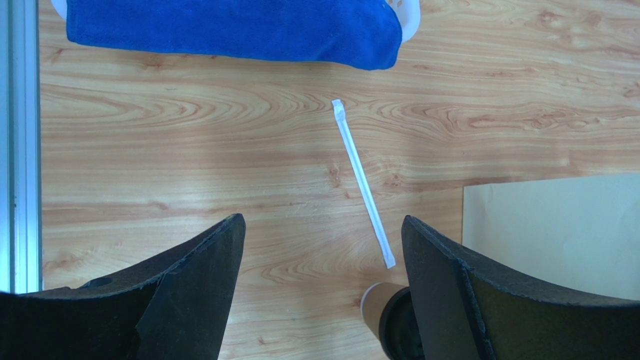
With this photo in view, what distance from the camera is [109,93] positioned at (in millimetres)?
359

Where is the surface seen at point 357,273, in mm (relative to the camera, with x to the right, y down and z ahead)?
(44, 121, 432)

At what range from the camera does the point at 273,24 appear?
0.980 feet

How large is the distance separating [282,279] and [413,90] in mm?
323

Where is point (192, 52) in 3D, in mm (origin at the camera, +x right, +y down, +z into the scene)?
(-117, -115, 286)

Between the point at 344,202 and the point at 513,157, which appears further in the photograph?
the point at 513,157

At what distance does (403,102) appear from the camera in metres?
0.470

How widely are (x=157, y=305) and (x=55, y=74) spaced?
39.9 cm

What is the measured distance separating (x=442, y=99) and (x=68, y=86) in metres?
0.478

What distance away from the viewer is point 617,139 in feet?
1.974

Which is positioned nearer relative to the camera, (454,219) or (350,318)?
(350,318)

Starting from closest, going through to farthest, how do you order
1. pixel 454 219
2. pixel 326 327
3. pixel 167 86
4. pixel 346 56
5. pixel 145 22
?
1. pixel 145 22
2. pixel 346 56
3. pixel 167 86
4. pixel 326 327
5. pixel 454 219

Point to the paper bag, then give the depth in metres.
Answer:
(556,232), 0.344 metres

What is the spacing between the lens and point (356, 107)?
0.448 meters

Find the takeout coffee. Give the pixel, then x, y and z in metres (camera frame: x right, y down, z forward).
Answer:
(385, 311), at (0.065, 0.137, 0.347)

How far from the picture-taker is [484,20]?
0.527 m

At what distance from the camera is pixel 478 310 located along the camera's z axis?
76mm

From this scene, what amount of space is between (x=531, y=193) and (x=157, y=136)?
44.0 cm

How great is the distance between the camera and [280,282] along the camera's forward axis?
1.317 feet
